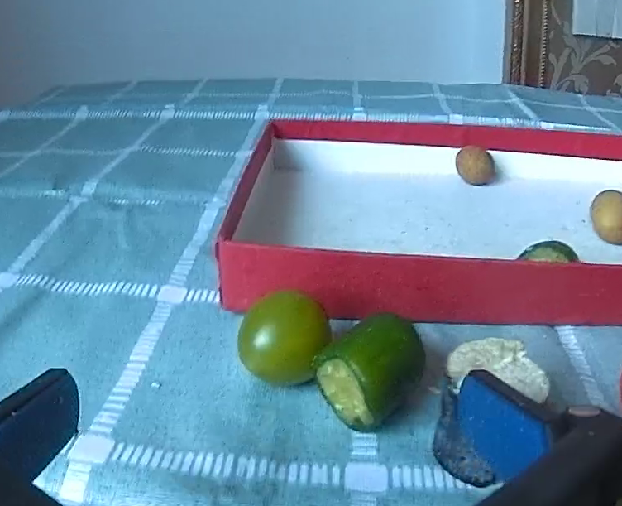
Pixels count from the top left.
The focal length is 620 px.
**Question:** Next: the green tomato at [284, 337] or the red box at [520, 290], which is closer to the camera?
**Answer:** The green tomato, by the look of it.

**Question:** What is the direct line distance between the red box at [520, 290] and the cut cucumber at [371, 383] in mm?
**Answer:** Roughly 92 mm in a straight line.

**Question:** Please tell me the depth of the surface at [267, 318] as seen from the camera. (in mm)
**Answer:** Around 212 mm.

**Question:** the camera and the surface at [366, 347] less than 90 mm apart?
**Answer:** No

